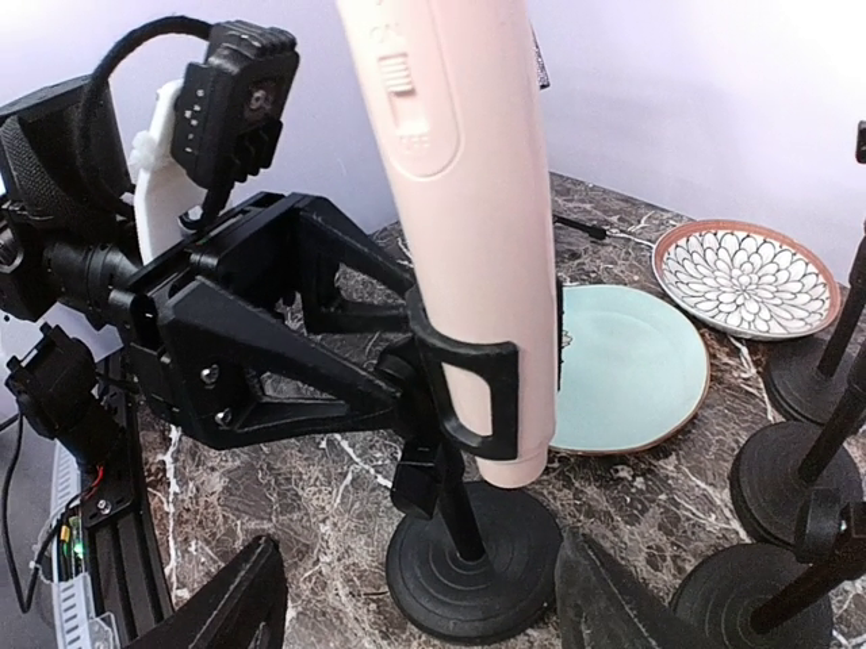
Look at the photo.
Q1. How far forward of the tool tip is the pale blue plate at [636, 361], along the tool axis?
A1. approximately 25.2 centimetres

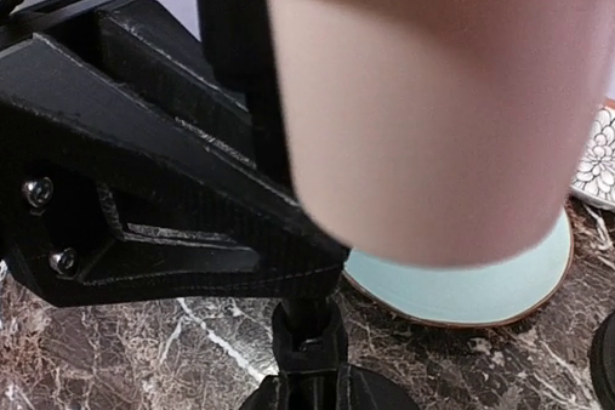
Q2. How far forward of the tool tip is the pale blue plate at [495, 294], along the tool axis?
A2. approximately 13.6 centimetres

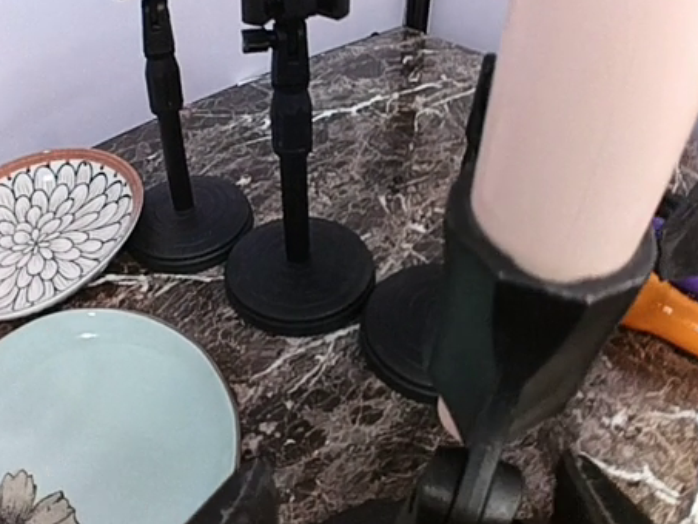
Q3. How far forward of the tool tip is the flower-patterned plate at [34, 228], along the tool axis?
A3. approximately 26.8 centimetres

